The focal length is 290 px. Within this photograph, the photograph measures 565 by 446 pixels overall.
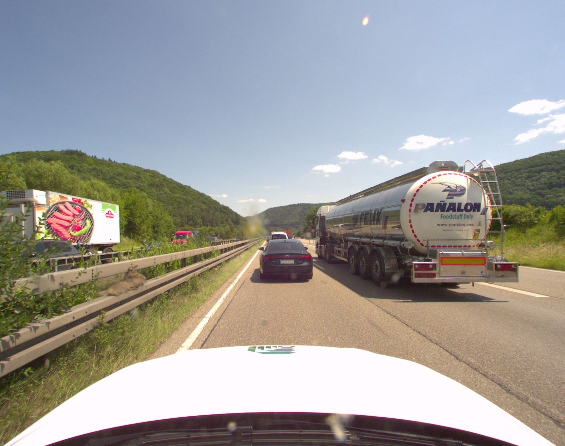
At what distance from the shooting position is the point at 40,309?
2.74 metres

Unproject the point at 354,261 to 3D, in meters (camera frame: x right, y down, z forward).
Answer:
(2.80, 1.49, 11.56)

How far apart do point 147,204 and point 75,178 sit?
26.1 meters

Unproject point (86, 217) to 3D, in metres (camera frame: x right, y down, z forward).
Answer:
(-11.36, -0.30, 16.33)

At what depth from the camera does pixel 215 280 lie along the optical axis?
8.95m

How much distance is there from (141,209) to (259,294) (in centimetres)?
5534

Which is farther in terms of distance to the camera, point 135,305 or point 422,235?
point 422,235

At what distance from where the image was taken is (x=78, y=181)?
1340 inches

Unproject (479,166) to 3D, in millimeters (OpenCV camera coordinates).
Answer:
(5096, -1430, 7932)

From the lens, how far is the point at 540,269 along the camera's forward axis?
13324 millimetres

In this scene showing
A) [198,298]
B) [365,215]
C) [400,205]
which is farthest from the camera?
[365,215]

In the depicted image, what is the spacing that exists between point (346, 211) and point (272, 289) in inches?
255

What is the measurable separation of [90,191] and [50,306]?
153 ft

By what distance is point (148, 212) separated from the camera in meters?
56.6

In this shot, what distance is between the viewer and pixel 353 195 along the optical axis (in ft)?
47.4

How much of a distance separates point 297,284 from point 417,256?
3705mm

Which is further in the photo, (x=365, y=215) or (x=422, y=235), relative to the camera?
(x=365, y=215)

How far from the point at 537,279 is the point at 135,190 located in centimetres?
6086

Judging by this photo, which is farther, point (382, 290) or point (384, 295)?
point (382, 290)

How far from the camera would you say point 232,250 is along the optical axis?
1774 cm

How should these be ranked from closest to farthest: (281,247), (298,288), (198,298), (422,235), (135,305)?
(135,305) → (198,298) → (422,235) → (298,288) → (281,247)

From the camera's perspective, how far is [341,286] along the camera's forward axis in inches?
342

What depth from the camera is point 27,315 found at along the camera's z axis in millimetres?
2325
